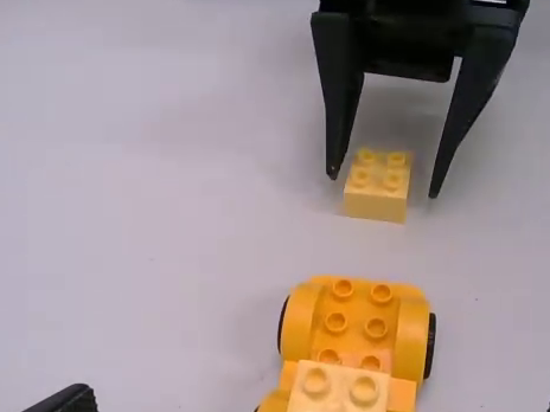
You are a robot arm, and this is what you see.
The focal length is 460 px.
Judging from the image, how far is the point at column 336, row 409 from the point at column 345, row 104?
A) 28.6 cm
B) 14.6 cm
B) 14.6 cm
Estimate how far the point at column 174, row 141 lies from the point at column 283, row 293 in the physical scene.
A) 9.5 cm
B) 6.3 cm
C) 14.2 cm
C) 14.2 cm
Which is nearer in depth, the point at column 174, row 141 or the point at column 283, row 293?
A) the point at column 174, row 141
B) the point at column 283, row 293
B) the point at column 283, row 293
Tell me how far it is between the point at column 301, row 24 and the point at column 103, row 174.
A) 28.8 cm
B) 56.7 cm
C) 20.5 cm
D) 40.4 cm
C) 20.5 cm
